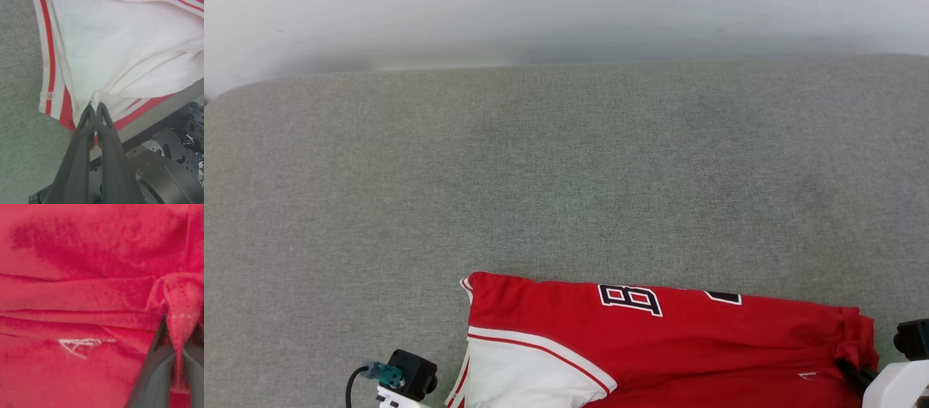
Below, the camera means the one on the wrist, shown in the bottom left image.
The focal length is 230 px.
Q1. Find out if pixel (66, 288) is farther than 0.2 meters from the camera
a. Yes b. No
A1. b

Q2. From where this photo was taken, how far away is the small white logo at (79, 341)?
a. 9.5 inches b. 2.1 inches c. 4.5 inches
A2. c

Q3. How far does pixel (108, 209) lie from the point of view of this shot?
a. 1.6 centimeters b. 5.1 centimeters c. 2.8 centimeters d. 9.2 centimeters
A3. d

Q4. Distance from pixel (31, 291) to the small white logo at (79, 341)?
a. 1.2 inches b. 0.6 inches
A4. a

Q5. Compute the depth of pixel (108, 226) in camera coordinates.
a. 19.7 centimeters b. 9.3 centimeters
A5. b

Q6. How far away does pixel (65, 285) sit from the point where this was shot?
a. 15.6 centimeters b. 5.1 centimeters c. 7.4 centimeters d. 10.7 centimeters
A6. d

